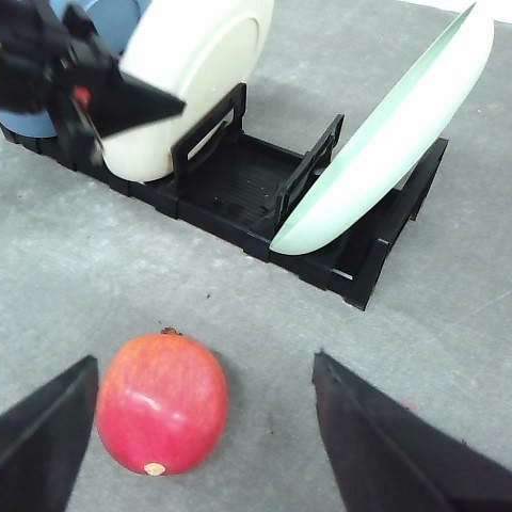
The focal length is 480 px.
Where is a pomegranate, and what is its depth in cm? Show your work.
Pixel: (162, 400)
Endpoints: (162, 330), (162, 475)
Size in pixels = 475 - 330 = 145 px
Actual size ~ 8.0 cm
Depth = focal length * actual size / size in pixels = 480 * 8.0 / 145 = 26.5 cm
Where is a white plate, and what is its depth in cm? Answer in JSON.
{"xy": [197, 63], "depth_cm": 31.8}
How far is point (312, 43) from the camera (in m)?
0.59
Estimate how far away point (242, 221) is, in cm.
41.2
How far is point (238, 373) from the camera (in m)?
0.34
